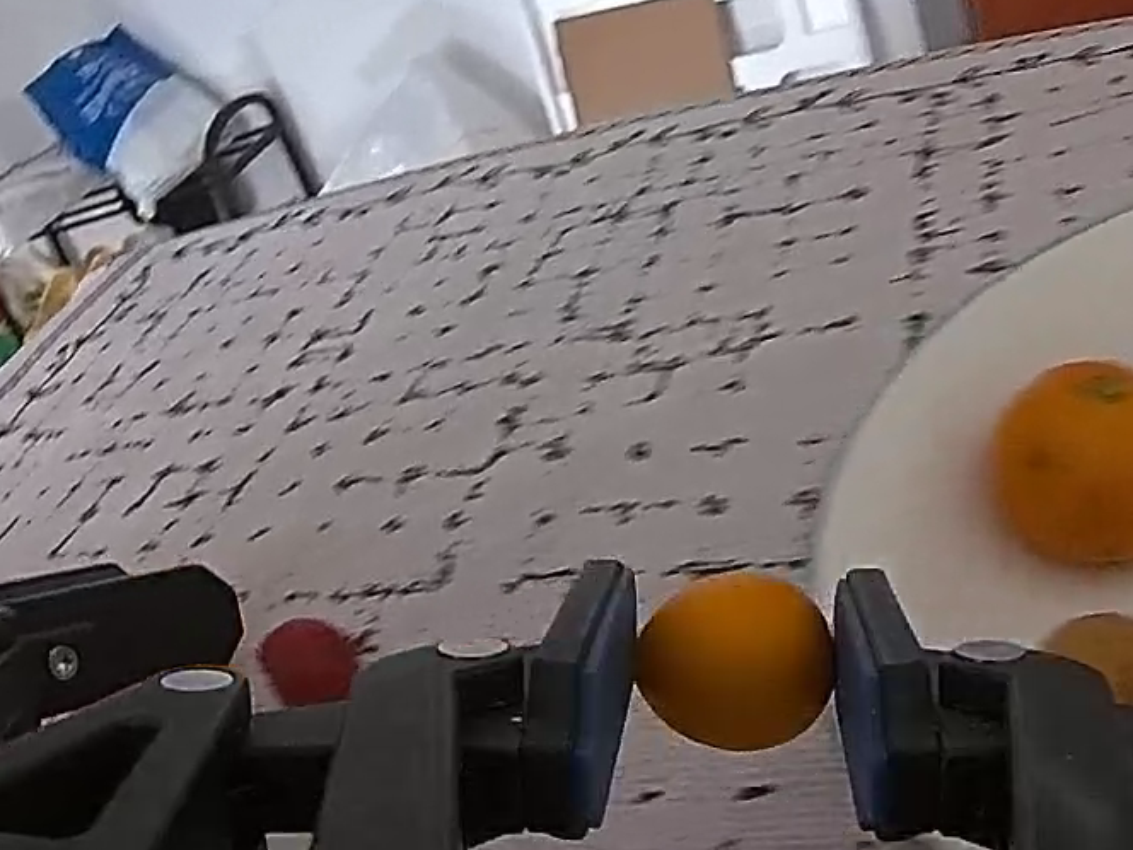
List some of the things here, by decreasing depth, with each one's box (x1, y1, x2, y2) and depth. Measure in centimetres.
- blue plastic bag: [26, 27, 218, 218]; 181.2 cm
- red round fruit: [256, 616, 360, 707]; 25.9 cm

